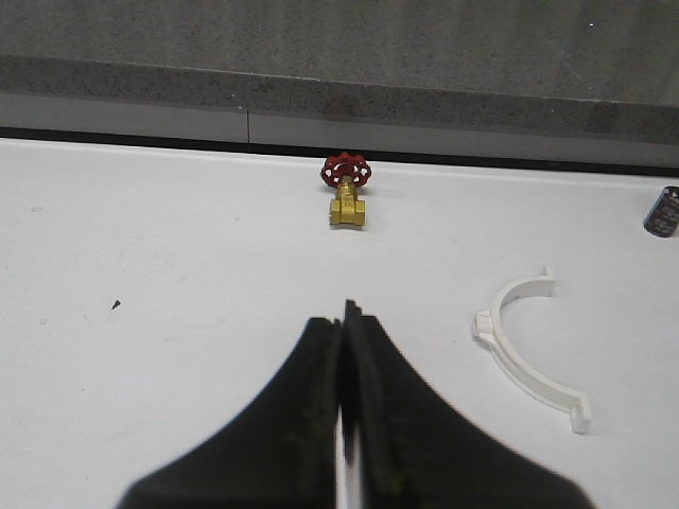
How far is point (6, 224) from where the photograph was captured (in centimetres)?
47.2

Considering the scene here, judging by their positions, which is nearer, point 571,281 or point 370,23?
point 571,281

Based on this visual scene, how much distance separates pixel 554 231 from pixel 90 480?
45.4 cm

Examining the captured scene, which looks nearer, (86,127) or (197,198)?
(197,198)

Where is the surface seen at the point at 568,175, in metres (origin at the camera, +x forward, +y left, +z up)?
(0.615, -0.268, 0.065)

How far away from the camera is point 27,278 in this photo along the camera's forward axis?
1.399 ft

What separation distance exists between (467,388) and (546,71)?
39.2 cm

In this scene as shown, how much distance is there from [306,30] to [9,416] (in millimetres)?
496

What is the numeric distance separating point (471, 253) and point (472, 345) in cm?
10.9

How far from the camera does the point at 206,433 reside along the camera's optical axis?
342 millimetres

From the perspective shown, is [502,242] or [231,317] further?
[502,242]

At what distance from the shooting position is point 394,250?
0.492 m

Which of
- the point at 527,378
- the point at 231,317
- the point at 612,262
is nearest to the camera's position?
the point at 527,378

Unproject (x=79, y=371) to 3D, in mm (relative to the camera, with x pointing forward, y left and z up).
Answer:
(368, 183, -99)

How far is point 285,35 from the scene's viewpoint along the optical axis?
0.610 metres

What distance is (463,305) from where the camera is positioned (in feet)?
1.467

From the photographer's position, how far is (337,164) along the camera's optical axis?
530 millimetres

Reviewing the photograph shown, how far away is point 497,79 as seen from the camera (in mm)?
570

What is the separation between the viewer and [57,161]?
21.63 inches

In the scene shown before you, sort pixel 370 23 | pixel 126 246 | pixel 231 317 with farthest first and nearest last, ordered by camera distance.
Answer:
1. pixel 370 23
2. pixel 126 246
3. pixel 231 317

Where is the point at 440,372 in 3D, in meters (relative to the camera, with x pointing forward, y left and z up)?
(0.394, -0.076, -0.107)

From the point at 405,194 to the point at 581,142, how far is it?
218mm

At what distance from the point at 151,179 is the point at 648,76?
0.575 m
